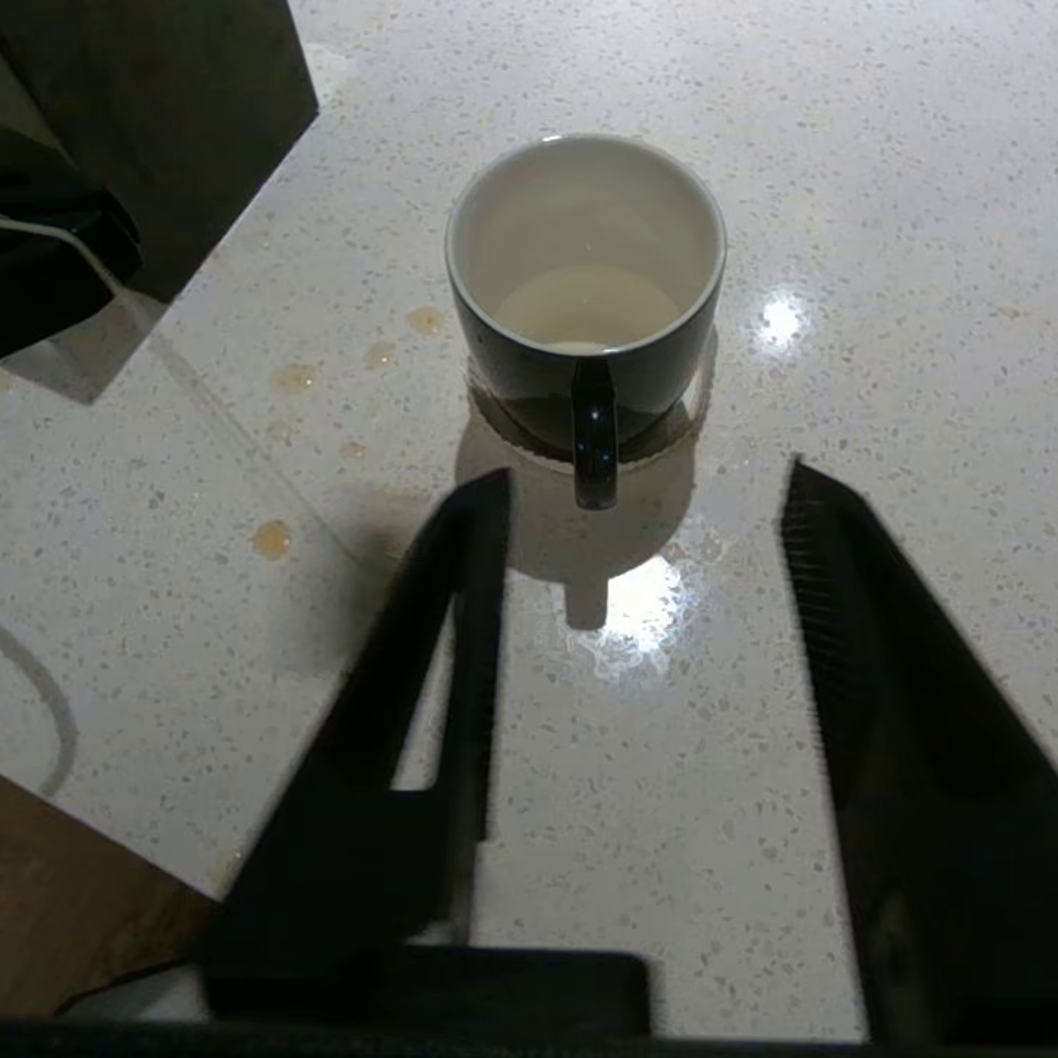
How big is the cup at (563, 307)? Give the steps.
Real size ≈ 10.1 cm
Opposite edges: (502, 406), (661, 151)
Apparent size = √((661 - 502)² + (406 - 151)²) = 301 px
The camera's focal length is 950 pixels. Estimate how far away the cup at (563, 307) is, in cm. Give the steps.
Depth = focal length · real size / apparent size = 950 · 10.1 / 301 = 31.9 cm
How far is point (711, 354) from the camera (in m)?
0.391
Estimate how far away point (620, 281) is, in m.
0.357
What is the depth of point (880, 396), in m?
0.383
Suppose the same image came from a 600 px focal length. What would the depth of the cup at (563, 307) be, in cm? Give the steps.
Depth = focal length · real size / apparent size = 600 · 10.1 / 301 = 20.1 cm
